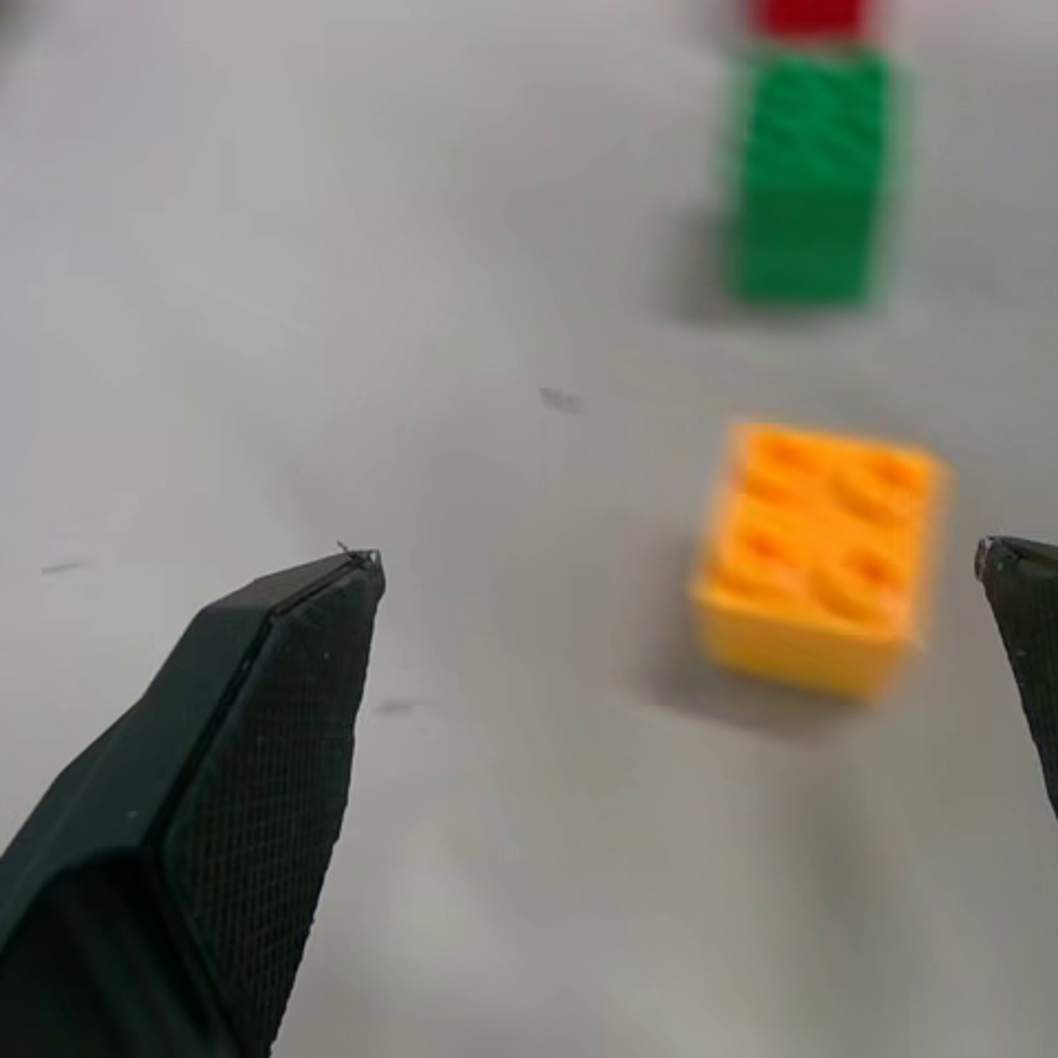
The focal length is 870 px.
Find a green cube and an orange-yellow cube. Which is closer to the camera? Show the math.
Green cube: pixel (814, 166), depth: about 16.3 cm
Orange-yellow cube: pixel (814, 567), depth: about 13.2 cm
Compare the depths: 13.2 < 16.3
Answer: orange-yellow cube
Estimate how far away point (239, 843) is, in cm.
6.4
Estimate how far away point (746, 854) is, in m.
0.142
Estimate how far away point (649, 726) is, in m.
0.155
